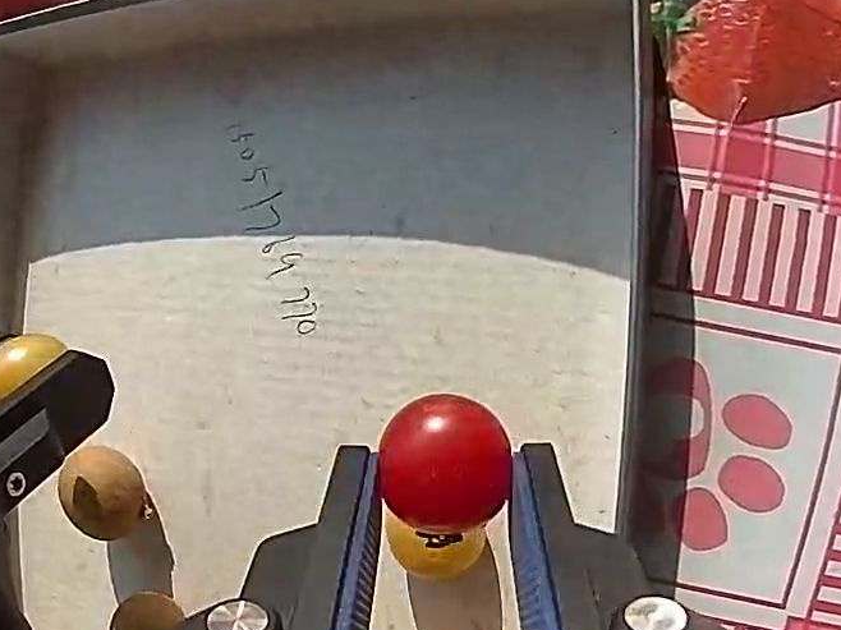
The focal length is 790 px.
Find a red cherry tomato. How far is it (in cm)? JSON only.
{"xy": [441, 464], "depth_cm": 11.1}
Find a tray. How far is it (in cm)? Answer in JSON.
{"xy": [427, 124], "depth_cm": 19.4}
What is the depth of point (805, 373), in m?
0.17
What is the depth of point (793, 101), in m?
0.17
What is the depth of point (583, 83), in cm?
18.2
